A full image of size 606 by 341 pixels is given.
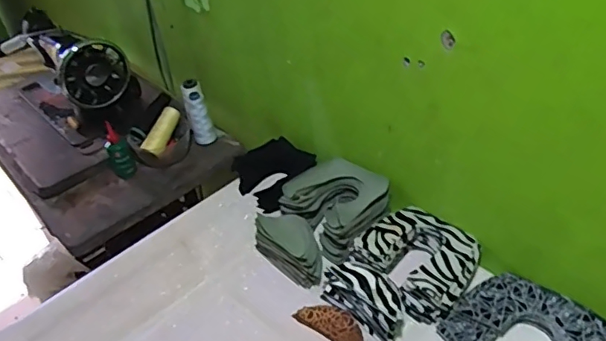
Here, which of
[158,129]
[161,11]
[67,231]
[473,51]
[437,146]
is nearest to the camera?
[473,51]

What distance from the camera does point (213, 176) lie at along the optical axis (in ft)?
3.512

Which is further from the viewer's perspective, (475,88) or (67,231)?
(67,231)

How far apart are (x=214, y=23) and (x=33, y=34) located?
1.615ft

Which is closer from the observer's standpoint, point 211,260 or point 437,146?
point 437,146

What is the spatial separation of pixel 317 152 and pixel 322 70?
0.580ft

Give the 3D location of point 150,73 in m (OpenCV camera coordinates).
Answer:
(-0.437, -0.279, 1.497)

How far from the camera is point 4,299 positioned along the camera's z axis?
2221mm

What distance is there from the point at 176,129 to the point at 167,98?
3.92 inches

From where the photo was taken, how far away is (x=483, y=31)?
1.941 ft

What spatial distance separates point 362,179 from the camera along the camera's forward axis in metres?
0.877

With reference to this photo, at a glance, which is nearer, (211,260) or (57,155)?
(211,260)

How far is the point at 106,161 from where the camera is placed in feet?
3.542

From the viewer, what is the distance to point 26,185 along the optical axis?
106.0 centimetres

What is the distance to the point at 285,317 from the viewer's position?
0.740 m

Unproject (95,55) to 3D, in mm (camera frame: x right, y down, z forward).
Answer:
(-417, -231, 1051)

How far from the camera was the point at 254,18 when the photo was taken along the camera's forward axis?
3.181 ft

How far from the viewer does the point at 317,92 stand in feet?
2.990

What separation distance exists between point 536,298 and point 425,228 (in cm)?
18.2

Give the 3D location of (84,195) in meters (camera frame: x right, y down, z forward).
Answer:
(-0.434, 0.050, 1.037)

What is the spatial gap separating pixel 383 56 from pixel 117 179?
2.023 ft

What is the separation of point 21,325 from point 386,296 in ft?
1.788

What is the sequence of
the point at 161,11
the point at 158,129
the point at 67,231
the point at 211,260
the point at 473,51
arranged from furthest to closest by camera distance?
the point at 161,11
the point at 158,129
the point at 67,231
the point at 211,260
the point at 473,51
